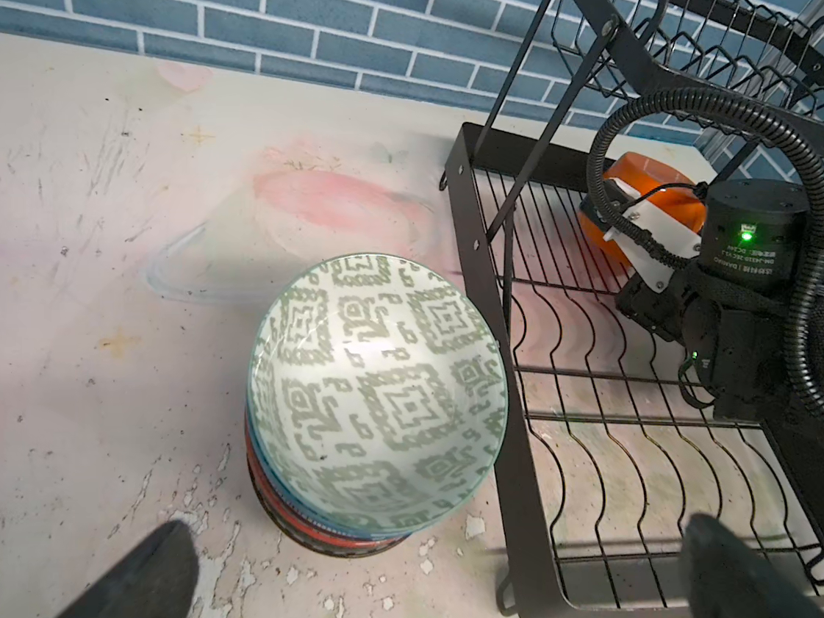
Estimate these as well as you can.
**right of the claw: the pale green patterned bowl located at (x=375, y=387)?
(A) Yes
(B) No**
B

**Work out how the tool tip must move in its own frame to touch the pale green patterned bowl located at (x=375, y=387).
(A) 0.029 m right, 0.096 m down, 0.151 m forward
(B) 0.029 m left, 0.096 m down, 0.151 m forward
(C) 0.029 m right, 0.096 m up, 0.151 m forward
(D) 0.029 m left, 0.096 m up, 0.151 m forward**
B

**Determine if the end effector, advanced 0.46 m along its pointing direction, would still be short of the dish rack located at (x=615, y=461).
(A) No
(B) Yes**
A

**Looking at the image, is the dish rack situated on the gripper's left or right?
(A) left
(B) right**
B

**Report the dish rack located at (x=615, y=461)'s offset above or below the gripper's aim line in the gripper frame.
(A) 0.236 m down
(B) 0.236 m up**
A

